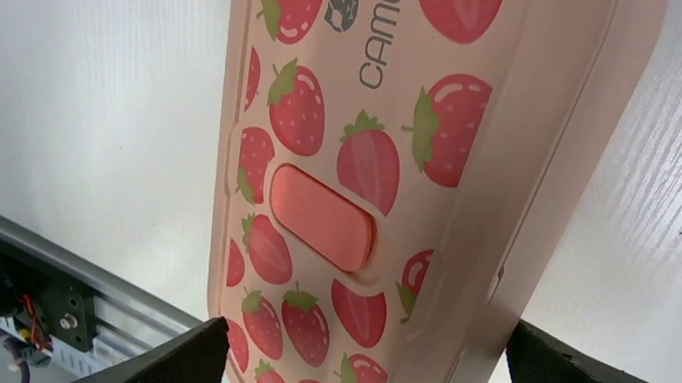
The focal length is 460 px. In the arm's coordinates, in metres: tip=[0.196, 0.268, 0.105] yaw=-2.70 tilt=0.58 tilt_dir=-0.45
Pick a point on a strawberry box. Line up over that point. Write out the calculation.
Strawberry box: at (402, 111)
Going straight down, the gripper lands at: (363, 323)
Error right in the image ≈ 0.014 m
Error up in the image ≈ 0.067 m
Image right, in the arm's axes = (cos(yaw), sin(yaw)) = (cos(-2.70), sin(-2.70)) = (-0.904, -0.427)
Image up, in the arm's axes = (-sin(yaw), cos(yaw)) = (0.427, -0.904)
Move = error right * image right + error up * image up = 0.014 * (-0.904, -0.427) + 0.067 * (0.427, -0.904) = (0.016, -0.067) m
Target = tip + move = (0.196, 0.268) + (0.016, -0.067) = (0.212, 0.201) m
Length of the move = sqrt(0.016^2 + (-0.067)^2) = 0.069 m
Lined up before moving (within 0.02 m)? 0.069 >= 0.02, so no
